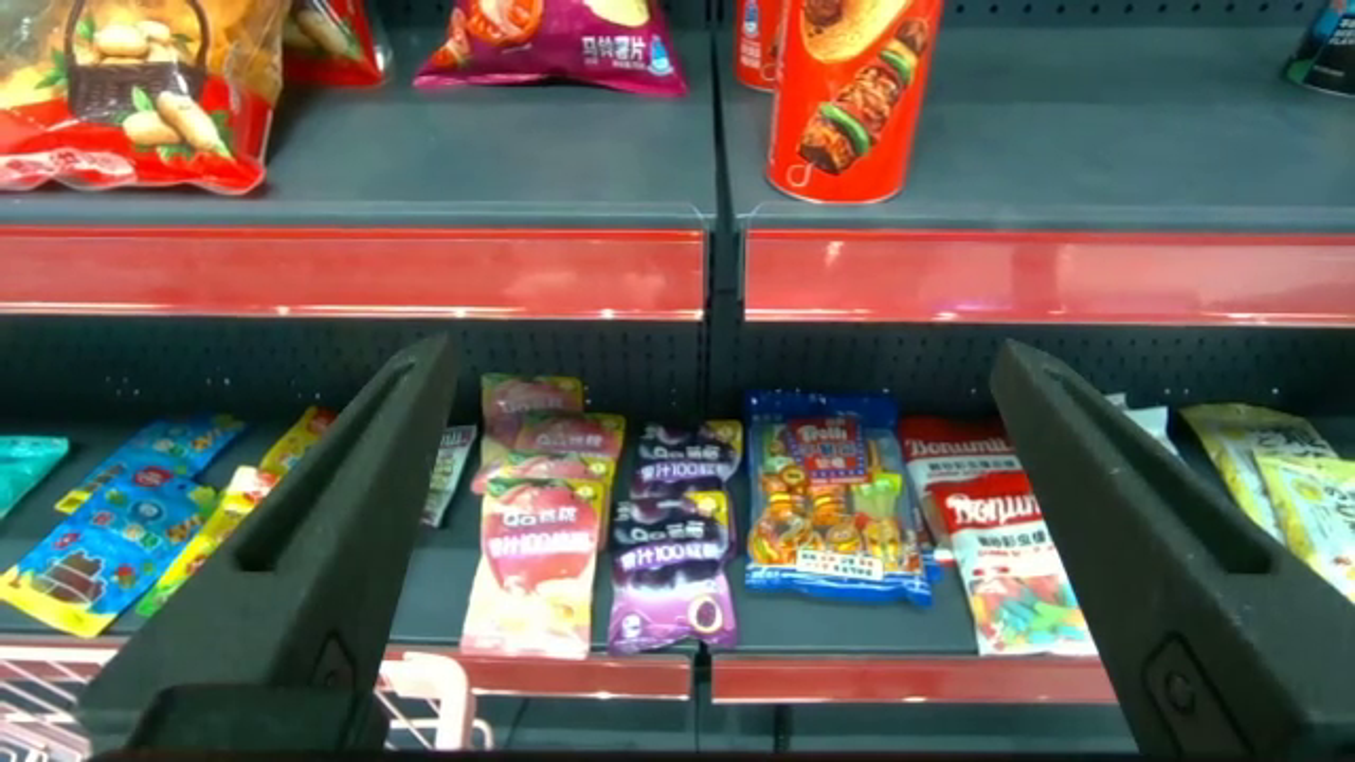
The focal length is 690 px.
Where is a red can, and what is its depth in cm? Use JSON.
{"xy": [858, 41], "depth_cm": 26.4}
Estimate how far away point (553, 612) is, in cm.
59.4
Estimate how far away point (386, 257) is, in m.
0.30
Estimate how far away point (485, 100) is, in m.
0.42
